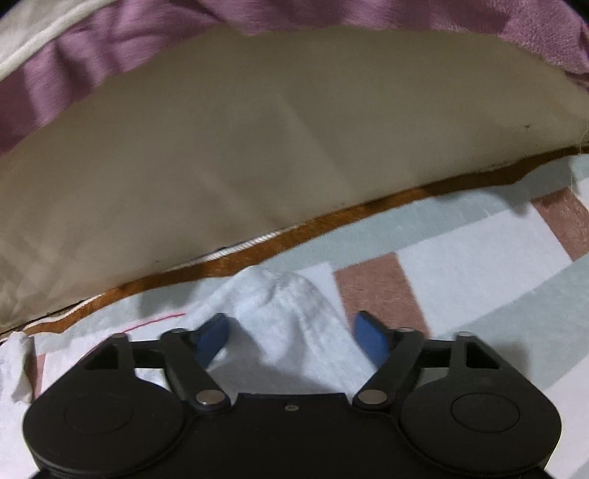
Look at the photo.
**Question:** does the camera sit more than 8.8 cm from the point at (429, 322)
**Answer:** Yes.

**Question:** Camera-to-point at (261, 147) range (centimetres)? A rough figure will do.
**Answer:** 15 cm.

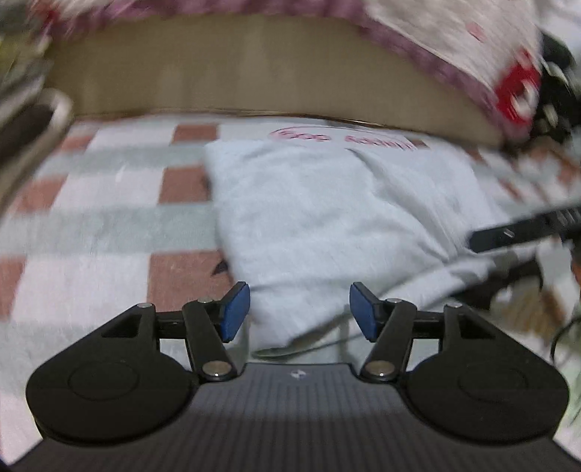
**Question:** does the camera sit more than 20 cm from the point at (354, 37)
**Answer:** Yes.

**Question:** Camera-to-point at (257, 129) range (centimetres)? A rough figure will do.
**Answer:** 40 cm.

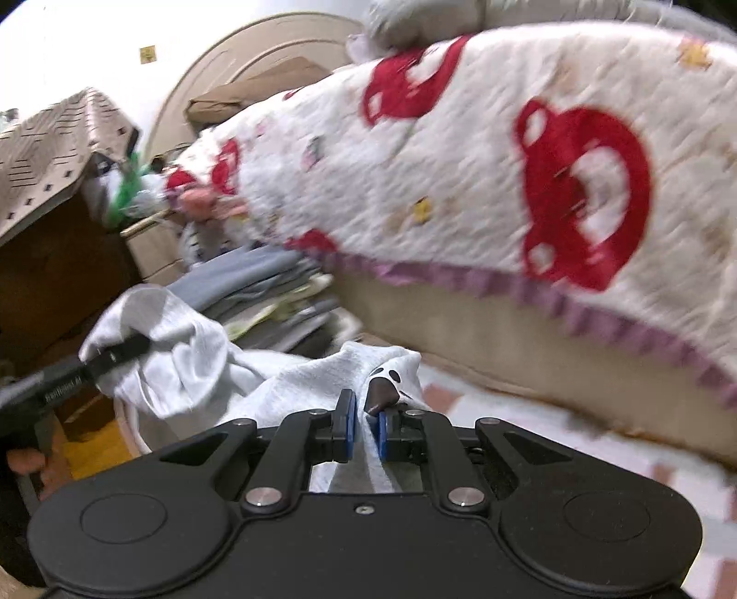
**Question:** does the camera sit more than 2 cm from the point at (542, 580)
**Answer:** Yes.

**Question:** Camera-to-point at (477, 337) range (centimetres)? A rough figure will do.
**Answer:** 58 cm.

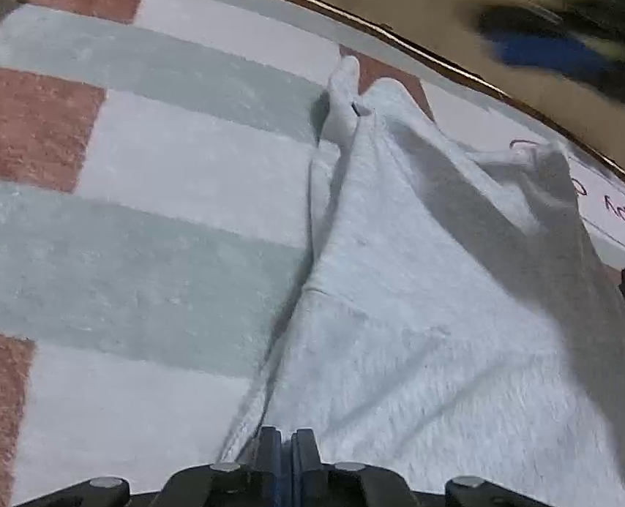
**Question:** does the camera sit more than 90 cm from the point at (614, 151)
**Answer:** No.

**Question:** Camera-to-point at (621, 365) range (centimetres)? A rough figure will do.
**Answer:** 26 cm.

